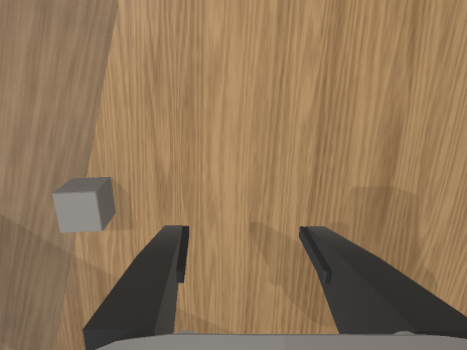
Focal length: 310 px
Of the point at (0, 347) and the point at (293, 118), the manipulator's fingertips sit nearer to the point at (293, 118).
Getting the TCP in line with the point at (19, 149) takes 13 cm to the left and 1 cm up.
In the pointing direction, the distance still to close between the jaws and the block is 6 cm.
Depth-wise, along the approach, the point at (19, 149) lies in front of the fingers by 8 cm.
